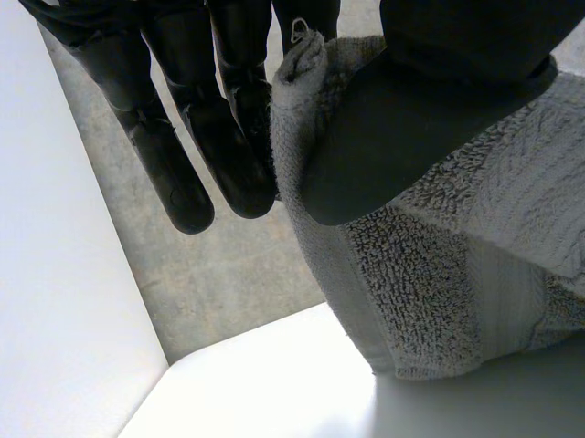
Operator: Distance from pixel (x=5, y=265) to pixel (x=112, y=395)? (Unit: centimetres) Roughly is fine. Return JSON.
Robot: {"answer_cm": 20}
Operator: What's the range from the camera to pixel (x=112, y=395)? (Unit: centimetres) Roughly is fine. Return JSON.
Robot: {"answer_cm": 44}
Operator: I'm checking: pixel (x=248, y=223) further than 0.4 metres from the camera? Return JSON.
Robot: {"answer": true}
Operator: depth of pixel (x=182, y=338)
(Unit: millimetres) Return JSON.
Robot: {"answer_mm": 610}
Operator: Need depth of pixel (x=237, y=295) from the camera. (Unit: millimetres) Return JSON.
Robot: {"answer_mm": 616}
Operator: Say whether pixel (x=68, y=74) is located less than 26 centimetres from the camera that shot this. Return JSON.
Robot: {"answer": false}
